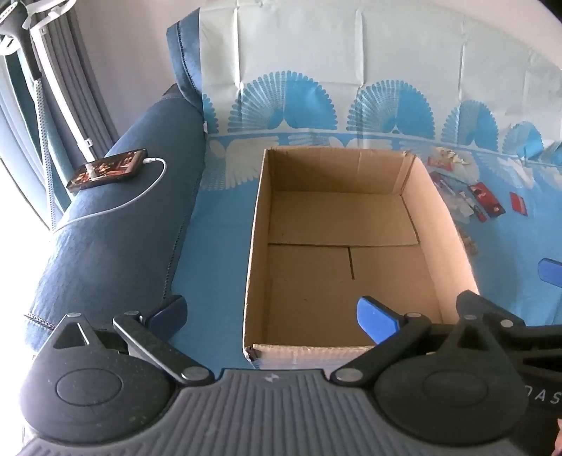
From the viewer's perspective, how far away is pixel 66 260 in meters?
0.268

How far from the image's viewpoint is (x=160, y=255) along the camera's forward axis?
1.288 feet

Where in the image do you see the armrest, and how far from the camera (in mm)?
(116,228), 319 mm

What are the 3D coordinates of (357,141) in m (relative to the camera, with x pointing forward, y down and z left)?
(0.618, -0.240, -0.215)

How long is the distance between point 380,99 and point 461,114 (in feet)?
0.919

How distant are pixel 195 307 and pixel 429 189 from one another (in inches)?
17.13

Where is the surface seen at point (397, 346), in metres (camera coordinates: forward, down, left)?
(0.072, 0.036, -0.040)

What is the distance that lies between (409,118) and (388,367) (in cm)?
72.5

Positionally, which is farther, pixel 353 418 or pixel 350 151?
pixel 350 151

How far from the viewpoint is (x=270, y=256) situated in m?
0.420

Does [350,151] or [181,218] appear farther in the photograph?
[181,218]

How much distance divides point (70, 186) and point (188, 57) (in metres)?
0.425

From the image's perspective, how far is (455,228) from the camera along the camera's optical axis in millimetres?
306

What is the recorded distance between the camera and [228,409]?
47mm

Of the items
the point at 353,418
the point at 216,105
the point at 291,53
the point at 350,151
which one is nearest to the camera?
the point at 353,418

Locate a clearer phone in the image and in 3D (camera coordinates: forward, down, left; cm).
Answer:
(107, 170), at (37.4, -11.0, 28.5)

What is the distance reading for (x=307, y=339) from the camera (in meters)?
0.333

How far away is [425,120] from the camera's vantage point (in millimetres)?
594

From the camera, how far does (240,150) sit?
621 millimetres
